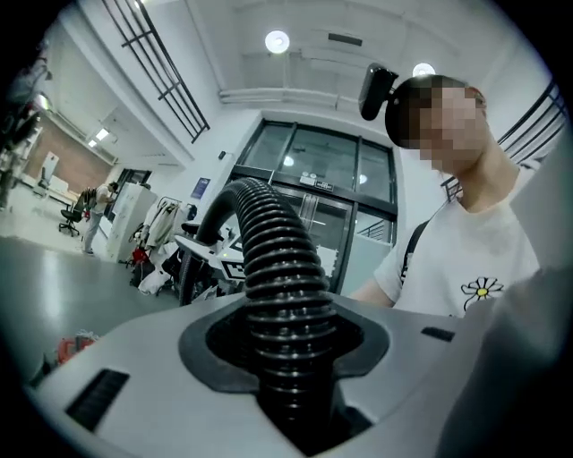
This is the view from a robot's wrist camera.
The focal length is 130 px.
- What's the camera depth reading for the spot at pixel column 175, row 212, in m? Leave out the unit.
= 1.78
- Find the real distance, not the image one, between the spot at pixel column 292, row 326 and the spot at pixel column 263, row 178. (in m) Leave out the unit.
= 2.75
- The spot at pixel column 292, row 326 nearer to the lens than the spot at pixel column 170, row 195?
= yes
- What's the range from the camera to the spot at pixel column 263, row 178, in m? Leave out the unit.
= 2.59
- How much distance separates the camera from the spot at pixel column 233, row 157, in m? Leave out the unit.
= 2.61
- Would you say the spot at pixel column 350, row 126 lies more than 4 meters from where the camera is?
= no
